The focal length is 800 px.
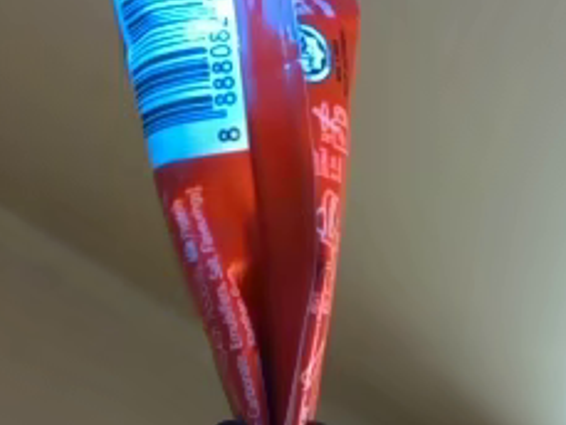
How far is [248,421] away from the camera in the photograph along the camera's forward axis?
0.282 ft

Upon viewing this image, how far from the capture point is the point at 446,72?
0.302 metres

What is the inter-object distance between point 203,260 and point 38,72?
403 mm

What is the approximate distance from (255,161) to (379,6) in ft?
0.690

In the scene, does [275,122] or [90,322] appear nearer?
[275,122]

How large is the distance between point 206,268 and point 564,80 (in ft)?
0.735

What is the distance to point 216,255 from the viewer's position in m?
0.090

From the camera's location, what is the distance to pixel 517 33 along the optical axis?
26.9 cm

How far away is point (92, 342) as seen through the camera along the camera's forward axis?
2.297 ft

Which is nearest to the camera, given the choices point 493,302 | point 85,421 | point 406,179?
point 406,179

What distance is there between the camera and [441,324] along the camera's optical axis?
1.694 feet

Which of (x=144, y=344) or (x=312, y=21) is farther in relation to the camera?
(x=144, y=344)

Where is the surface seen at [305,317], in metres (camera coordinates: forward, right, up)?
(0.090, 0.002, -0.011)

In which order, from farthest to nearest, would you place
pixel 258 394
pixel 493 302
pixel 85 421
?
pixel 85 421, pixel 493 302, pixel 258 394

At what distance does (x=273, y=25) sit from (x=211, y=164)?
1.8 centimetres

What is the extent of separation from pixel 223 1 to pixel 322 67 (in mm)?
14

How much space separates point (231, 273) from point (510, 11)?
20.4 centimetres

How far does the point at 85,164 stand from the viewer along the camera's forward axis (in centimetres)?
54.5

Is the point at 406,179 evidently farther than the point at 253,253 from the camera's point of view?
Yes

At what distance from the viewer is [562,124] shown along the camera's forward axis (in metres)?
0.300

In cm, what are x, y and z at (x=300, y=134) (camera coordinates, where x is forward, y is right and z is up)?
(9.2, 0.2, 0.9)

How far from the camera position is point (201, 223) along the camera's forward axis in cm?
9.1

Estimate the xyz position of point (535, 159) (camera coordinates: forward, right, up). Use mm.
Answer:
(326, 102, 22)
